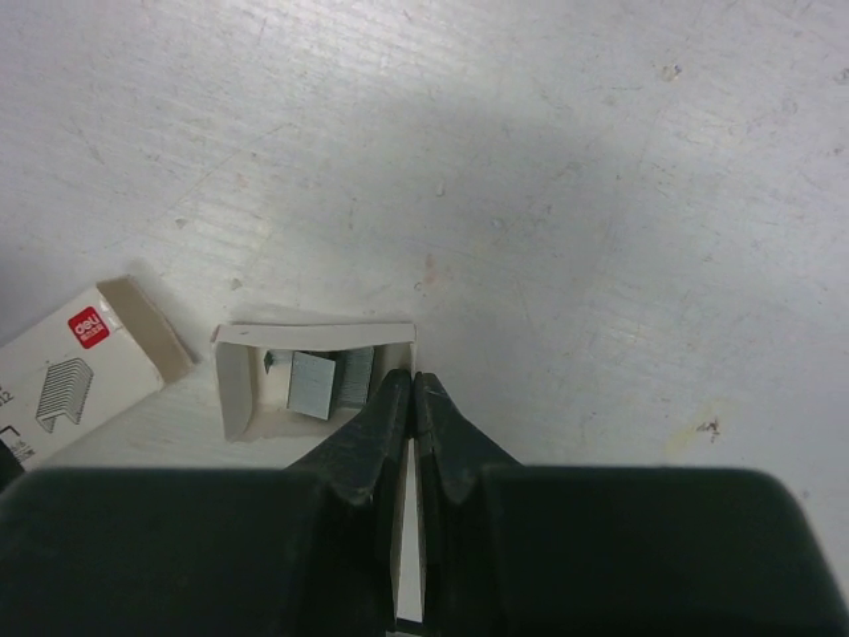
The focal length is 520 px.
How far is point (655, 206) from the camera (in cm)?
13.6
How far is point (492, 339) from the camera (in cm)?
14.9
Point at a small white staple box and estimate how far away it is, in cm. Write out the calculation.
Pixel: (108, 351)
Edge pixels: (45, 320), (107, 419)
Apparent size = √((107 − 45)² + (419 − 320)²) = 117 px
Physical size ≈ 2.9 cm
Depth = focal length × physical size / apparent size = 520 × 2.9 / 117 = 12.9 cm
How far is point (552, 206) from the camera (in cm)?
13.6
